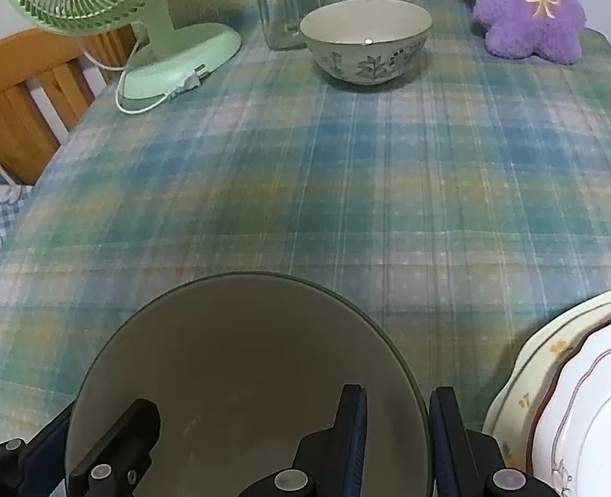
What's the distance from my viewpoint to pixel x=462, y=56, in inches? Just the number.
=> 16.5
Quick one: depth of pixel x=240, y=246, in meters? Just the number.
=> 0.300
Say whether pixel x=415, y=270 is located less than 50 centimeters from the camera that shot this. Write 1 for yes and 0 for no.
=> 1
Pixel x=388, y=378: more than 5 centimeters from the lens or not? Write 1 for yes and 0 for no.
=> 1
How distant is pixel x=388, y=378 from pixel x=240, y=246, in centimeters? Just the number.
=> 19.9
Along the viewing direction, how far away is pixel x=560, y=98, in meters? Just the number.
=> 0.353
